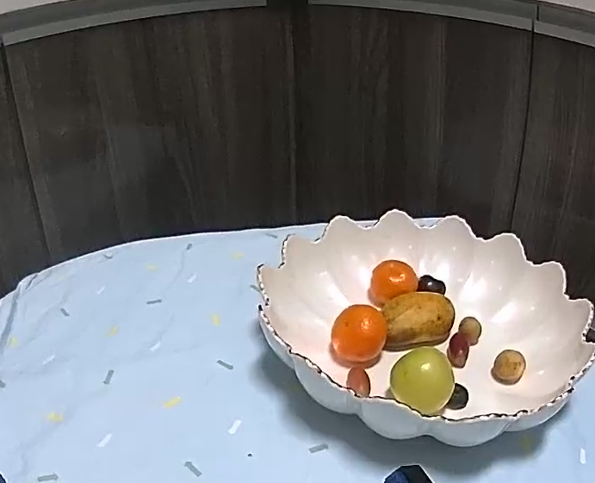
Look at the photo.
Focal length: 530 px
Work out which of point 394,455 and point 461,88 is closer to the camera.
point 394,455

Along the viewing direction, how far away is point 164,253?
59.0 centimeters

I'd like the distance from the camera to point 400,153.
73.7 centimeters

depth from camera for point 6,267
56.4 centimeters

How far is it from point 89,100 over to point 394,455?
50.9 centimeters

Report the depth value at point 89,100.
58.5 centimeters

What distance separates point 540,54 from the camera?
54.1 centimeters

